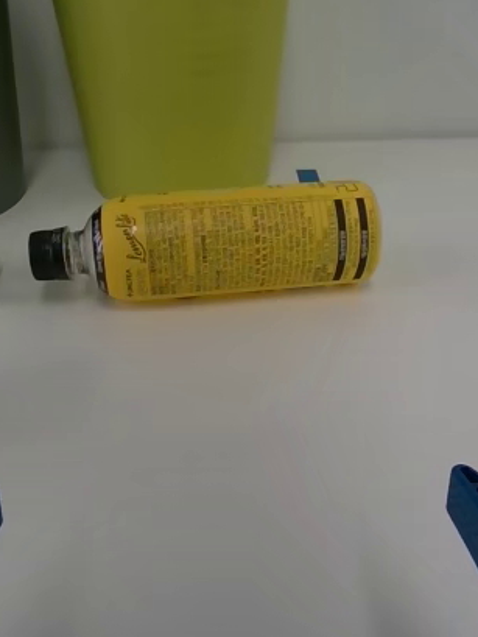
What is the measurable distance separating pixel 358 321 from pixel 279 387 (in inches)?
3.08

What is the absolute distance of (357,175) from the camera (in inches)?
22.08

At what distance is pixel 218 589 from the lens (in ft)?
0.714

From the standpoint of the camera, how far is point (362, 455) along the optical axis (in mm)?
272

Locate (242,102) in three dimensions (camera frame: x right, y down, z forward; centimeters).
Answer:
(0.2, -16.3, 45.9)

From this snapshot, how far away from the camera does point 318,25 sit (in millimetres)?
583

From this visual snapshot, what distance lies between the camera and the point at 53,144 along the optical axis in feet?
2.042

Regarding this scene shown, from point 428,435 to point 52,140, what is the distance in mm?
498

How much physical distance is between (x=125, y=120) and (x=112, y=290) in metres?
0.166

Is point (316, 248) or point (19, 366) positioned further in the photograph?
point (316, 248)

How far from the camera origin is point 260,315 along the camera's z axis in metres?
0.366

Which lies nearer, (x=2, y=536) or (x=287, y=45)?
(x=2, y=536)

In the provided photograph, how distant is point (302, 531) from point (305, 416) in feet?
0.215

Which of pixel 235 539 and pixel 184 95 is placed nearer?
pixel 235 539

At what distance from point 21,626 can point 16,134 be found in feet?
1.327

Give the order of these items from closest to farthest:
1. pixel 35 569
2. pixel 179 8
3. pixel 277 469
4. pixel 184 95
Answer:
pixel 35 569 → pixel 277 469 → pixel 179 8 → pixel 184 95

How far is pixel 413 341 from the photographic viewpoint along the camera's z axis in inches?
13.51

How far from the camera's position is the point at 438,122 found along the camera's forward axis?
2.121 feet

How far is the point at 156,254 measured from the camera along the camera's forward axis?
0.340 meters

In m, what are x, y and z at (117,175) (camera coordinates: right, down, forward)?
(-0.098, -0.115, 0.489)

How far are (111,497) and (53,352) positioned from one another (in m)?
0.111

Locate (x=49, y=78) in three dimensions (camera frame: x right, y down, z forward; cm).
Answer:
(-18.4, -23.3, 58.4)

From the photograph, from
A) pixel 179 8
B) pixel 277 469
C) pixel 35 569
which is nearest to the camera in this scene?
pixel 35 569
